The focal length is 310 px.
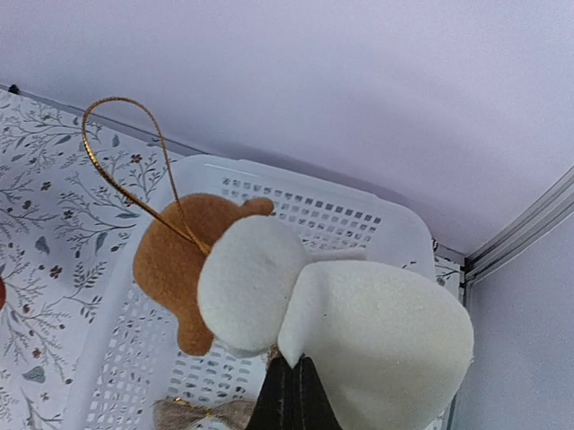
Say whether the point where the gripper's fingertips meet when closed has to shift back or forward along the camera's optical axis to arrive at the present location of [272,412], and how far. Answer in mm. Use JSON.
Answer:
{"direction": "back", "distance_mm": 31}

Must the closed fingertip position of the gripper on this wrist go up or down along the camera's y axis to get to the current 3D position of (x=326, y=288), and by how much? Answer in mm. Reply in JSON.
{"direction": "up", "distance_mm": 28}

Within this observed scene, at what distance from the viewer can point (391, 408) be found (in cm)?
8.5

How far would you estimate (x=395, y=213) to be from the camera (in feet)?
0.956

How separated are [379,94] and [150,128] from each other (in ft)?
1.135

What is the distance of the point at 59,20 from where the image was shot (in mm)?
309

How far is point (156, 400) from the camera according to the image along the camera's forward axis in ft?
0.795

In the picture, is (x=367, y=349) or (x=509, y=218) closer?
(x=367, y=349)

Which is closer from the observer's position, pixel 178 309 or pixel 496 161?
pixel 178 309

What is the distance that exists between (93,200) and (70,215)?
39 millimetres

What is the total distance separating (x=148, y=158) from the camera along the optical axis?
40.4cm

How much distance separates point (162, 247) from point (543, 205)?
16.47 inches

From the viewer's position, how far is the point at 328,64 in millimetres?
283

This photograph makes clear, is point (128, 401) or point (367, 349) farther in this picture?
point (128, 401)

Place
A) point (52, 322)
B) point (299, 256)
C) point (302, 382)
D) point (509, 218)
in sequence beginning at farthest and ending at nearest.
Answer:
point (509, 218) → point (52, 322) → point (299, 256) → point (302, 382)

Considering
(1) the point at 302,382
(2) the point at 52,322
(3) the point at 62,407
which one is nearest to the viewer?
(1) the point at 302,382

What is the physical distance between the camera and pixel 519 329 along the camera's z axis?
29.0 centimetres

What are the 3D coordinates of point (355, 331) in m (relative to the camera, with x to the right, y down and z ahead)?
(0.021, 0.037, 0.090)

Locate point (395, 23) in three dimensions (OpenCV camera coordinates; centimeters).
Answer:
(9.7, -17.1, 22.8)

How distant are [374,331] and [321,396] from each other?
0.030 metres

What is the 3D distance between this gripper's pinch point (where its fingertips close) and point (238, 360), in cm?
21.8

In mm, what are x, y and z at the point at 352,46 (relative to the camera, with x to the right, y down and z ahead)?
(62, -161, 260)

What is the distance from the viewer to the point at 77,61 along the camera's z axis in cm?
36.9

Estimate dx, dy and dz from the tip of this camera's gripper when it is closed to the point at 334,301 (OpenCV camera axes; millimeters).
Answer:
(13, -24, 0)

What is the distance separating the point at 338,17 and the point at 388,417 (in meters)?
0.297

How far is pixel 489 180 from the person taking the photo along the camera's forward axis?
12.43 inches

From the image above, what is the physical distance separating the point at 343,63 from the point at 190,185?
0.630 feet
